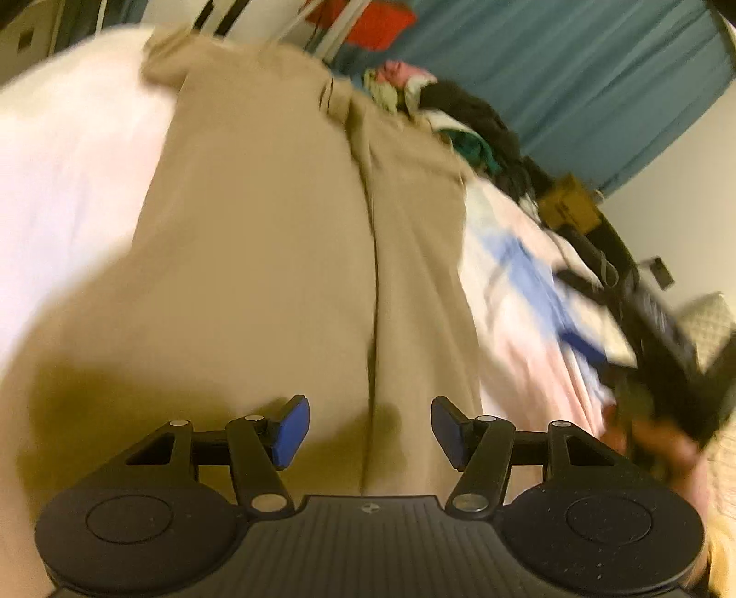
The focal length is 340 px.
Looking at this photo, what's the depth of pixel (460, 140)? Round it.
~103 cm
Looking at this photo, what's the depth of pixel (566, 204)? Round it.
~143 cm
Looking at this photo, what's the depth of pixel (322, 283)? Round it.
~23 cm
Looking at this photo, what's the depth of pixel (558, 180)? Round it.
~154 cm
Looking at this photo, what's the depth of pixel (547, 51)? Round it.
~101 cm
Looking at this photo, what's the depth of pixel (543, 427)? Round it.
~31 cm
